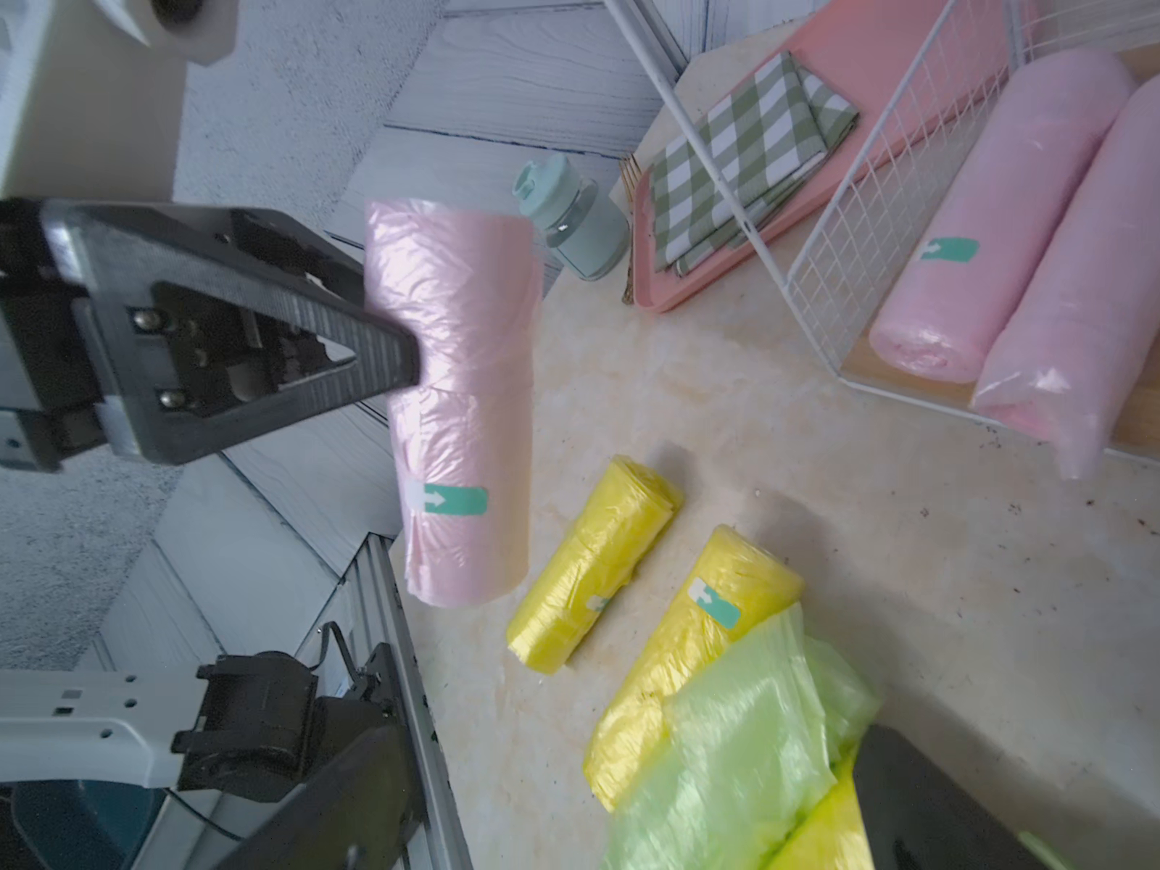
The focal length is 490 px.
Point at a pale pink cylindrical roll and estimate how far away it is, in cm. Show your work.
Position in the image: (954, 297)
Endpoints: (953, 182), (1051, 236)
Size in the image = √((1051 − 953)² + (236 − 182)²) = 112 px
Physical size ≈ 4.6 cm
Depth = focal length × physical size / size in the image = 490 × 4.6 / 112 = 20.1 cm
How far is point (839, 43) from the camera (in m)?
0.400
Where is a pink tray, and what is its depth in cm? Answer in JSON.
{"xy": [857, 43], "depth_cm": 38.5}
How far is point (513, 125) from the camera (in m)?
0.577
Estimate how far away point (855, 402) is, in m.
0.273
